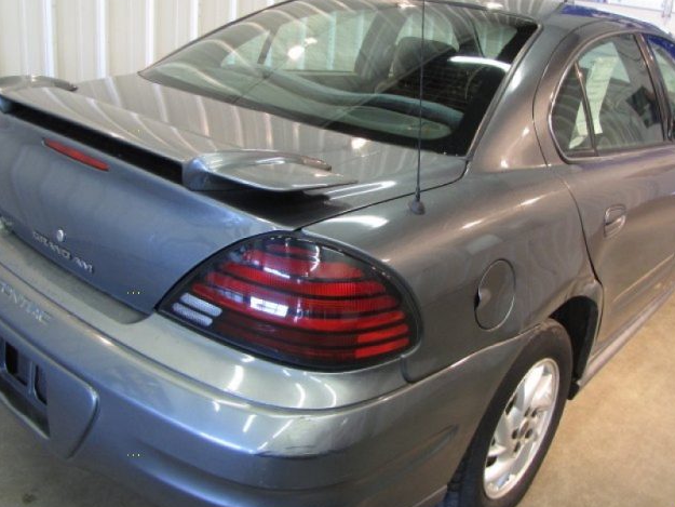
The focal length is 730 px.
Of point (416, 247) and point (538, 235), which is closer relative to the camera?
point (416, 247)

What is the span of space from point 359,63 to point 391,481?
1.29 meters

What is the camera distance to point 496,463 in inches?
76.7

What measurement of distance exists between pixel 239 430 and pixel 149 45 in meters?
3.08

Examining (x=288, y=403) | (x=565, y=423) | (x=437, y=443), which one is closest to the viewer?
(x=288, y=403)

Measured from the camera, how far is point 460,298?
59.8 inches

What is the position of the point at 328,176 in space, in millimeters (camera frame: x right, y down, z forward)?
(-17, -152, 1445)

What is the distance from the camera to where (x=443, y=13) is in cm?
228

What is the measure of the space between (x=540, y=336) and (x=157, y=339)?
3.17ft

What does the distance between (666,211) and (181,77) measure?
1.69 meters

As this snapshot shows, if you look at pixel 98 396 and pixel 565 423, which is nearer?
pixel 98 396

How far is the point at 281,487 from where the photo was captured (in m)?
1.33

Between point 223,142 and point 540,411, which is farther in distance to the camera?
point 540,411

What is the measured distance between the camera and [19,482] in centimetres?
203

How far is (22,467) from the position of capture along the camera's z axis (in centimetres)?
209

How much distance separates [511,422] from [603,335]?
63 cm

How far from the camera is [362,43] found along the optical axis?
7.53 feet

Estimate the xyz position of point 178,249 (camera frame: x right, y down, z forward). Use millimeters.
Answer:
(-310, -9, 1427)

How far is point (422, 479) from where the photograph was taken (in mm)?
1572

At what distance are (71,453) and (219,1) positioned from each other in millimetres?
3117

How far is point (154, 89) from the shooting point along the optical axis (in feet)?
6.95

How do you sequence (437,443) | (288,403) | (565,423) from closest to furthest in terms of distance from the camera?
(288,403) → (437,443) → (565,423)

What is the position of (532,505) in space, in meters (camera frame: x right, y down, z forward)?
(0.57, 0.74, 2.16)
